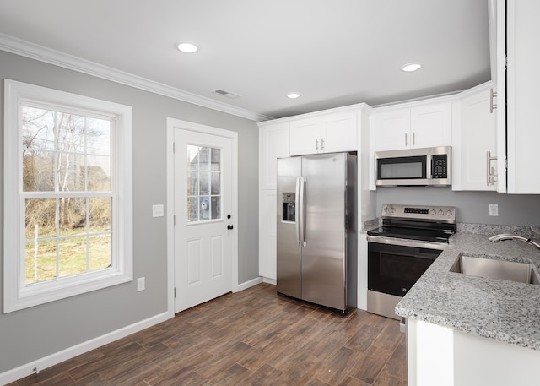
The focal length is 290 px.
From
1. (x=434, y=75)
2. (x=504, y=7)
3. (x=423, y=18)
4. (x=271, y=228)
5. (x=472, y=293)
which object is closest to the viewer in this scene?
(x=504, y=7)

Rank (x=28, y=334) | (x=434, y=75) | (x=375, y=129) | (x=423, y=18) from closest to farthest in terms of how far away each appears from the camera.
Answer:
(x=423, y=18) < (x=28, y=334) < (x=434, y=75) < (x=375, y=129)

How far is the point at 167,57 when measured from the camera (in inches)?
92.0

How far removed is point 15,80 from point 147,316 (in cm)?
225

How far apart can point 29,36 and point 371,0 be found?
88.9 inches

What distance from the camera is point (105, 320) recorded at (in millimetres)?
2580

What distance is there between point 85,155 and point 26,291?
3.76 feet

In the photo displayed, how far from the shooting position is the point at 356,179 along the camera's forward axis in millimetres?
3326

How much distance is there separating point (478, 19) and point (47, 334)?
3686 mm

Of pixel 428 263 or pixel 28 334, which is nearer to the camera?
pixel 28 334

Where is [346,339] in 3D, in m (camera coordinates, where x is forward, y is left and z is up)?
(2.65, -0.69, -1.32)

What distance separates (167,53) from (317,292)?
9.18 ft

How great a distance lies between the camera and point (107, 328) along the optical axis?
259 centimetres

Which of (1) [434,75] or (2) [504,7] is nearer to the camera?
(2) [504,7]

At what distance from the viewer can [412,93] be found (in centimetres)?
320

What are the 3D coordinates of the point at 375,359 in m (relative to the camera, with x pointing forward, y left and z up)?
(2.34, -0.84, -1.32)

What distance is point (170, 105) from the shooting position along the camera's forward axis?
310 centimetres

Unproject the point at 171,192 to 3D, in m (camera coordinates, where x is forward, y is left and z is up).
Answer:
(3.11, 1.04, 0.01)

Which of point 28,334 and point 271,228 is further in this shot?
point 271,228

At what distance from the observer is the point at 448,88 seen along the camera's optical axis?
302cm

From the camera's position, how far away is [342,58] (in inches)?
92.4

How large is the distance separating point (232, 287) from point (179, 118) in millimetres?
2193

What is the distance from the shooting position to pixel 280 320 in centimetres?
304
